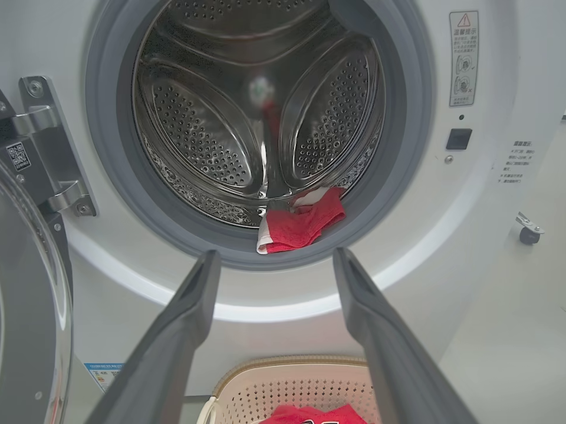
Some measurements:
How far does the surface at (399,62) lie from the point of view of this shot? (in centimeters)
24.1cm

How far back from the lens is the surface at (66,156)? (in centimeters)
25.1cm

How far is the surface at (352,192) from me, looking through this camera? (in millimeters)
317mm

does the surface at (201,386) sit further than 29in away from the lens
no

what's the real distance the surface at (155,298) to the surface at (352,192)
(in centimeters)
25.8cm

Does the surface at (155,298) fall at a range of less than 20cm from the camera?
no

